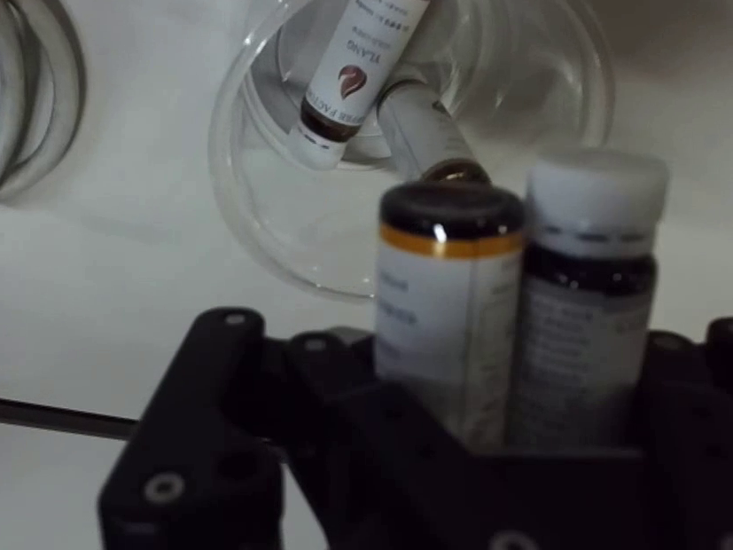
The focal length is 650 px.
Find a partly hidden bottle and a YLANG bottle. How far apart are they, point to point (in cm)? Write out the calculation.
Partly hidden bottle: pixel (424, 129), depth ≈ 20.7 cm
YLANG bottle: pixel (366, 48), depth ≈ 21.7 cm
Difference in the image plane ≈ 3.4 cm
Depth difference = 21.7 - 20.7 = 1.0 cm
Total distance = √(difference in the image plane² + depth difference²) = √(3.4² + 1.0²) = 3.5 cm
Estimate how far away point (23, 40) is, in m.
0.22
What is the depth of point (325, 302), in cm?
32.3
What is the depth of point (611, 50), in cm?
26.3
